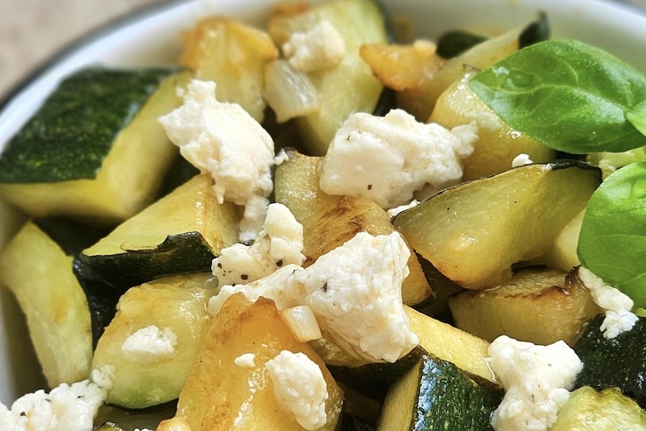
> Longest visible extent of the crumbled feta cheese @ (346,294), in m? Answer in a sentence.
From one end to the other, the crumbled feta cheese @ (346,294) is roughly 0.025 m.
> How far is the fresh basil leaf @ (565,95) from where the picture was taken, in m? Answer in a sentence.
The range from the camera to the fresh basil leaf @ (565,95) is 0.271 m.
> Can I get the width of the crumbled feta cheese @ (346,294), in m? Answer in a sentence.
The crumbled feta cheese @ (346,294) has a width of 0.017 m.
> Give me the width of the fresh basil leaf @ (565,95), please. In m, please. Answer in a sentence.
The real-world width of the fresh basil leaf @ (565,95) is close to 0.016 m.
